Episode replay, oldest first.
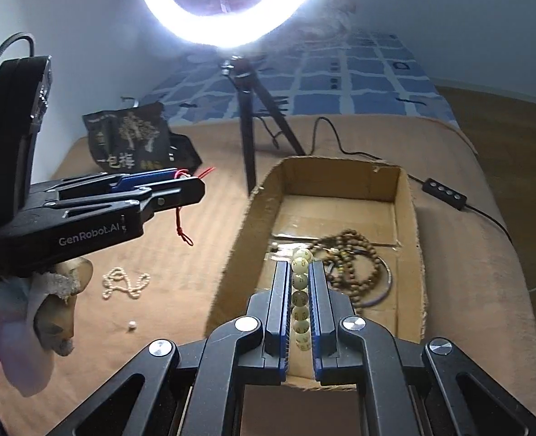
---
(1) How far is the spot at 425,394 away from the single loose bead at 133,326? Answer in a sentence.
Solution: The actual distance between the spot at 425,394 and the single loose bead at 133,326 is close to 324 mm.
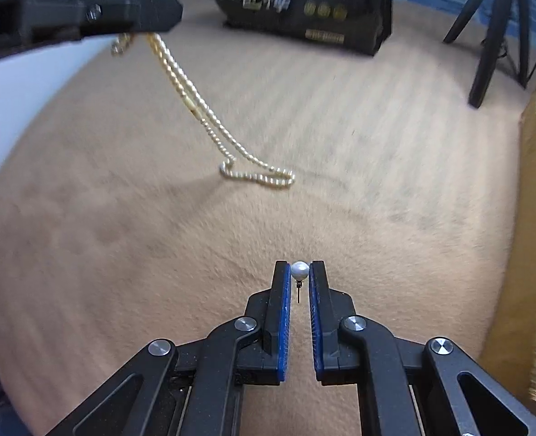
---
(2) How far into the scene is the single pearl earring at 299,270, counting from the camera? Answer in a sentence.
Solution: The single pearl earring at 299,270 appears at a camera distance of 119 mm.
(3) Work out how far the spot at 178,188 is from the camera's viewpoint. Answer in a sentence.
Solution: The spot at 178,188 has a depth from the camera of 209 mm.
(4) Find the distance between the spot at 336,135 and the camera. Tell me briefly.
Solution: The depth of the spot at 336,135 is 206 mm.
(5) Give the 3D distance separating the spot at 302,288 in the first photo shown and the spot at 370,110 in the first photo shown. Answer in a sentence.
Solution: The spot at 302,288 in the first photo shown and the spot at 370,110 in the first photo shown are 554 mm apart.
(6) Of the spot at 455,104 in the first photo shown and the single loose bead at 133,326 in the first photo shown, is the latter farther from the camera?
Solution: nope
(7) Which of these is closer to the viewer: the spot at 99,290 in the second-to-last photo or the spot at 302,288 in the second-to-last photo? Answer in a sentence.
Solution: Looking at the spot at 99,290 in the second-to-last photo and the spot at 302,288 in the second-to-last photo, the camera sits closer to the spot at 302,288 in the second-to-last photo.
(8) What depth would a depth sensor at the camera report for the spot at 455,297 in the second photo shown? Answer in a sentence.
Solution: The distance from the camera to the spot at 455,297 in the second photo shown is 136 mm.
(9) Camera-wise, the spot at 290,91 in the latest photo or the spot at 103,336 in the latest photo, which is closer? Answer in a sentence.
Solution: Checking the spot at 290,91 in the latest photo against the spot at 103,336 in the latest photo, the one with less depth is the spot at 103,336 in the latest photo.
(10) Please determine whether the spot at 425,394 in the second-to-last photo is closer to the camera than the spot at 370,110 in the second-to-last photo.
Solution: yep
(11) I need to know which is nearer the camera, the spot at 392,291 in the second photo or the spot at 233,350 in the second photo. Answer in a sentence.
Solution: Checking the spot at 392,291 in the second photo against the spot at 233,350 in the second photo, the one with less depth is the spot at 233,350 in the second photo.
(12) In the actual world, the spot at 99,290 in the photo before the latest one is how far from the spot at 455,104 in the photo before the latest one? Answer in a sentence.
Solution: From the spot at 99,290 in the photo before the latest one to the spot at 455,104 in the photo before the latest one it is 1624 mm.
